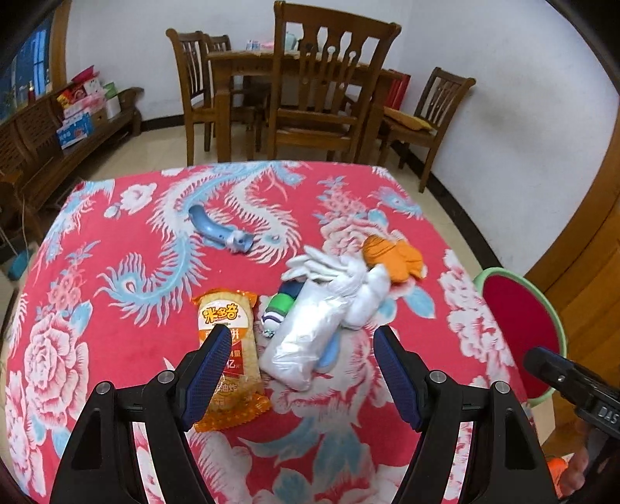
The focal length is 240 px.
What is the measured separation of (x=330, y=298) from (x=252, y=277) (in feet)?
0.268

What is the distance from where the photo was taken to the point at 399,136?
45.34 inches

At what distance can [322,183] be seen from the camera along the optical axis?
1.073 ft

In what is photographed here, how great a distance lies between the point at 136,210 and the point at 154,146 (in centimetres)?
196.6

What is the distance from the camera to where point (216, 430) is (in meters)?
0.121

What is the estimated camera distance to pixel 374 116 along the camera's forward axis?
0.940 meters

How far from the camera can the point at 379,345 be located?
0.340ft

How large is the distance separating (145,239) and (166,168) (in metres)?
1.498

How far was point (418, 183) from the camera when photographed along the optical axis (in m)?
1.595

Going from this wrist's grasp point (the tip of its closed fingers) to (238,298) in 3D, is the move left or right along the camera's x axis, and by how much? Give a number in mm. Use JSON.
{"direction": "left", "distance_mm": 48}

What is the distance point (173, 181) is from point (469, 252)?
146.2 cm

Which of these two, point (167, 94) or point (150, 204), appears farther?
point (167, 94)

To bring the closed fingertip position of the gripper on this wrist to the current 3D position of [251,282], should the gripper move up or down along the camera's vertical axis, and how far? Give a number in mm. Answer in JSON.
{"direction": "up", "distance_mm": 20}

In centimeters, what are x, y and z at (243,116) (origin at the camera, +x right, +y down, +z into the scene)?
(-31.6, -76.4, 103.3)

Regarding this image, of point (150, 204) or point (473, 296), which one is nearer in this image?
point (473, 296)

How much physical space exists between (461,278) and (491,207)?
119.7cm

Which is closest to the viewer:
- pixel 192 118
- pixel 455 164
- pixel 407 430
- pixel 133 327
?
pixel 407 430

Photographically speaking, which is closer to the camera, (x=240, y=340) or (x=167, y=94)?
(x=240, y=340)

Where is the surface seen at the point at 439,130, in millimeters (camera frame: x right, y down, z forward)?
(840, -837, 1144)

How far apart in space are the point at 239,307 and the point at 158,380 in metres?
0.098

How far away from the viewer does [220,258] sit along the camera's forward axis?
0.215 metres

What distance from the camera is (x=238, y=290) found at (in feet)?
0.643

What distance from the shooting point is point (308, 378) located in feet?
0.473

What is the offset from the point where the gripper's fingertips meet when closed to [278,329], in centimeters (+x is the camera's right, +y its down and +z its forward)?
(-1.7, 0.7, 2.0)

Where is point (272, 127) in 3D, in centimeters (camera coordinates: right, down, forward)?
(-12.5, -52.7, 80.4)

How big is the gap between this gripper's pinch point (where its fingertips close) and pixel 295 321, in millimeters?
17

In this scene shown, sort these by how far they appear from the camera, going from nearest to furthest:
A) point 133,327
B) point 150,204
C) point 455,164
point 133,327 < point 150,204 < point 455,164
